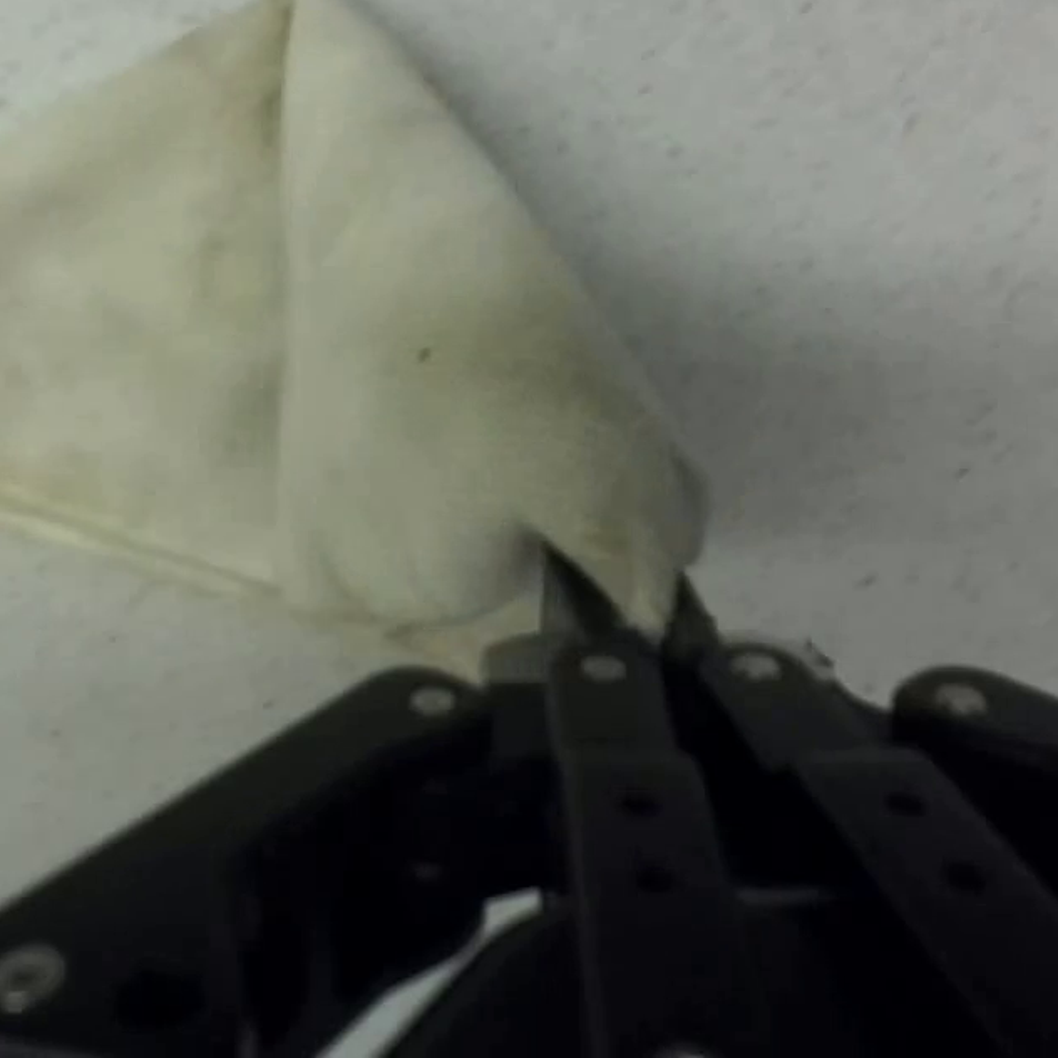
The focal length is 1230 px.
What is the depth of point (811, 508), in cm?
31.9
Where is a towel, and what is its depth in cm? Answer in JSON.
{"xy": [86, 305], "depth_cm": 28.9}
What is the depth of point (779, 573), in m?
0.33
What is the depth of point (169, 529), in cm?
31.4
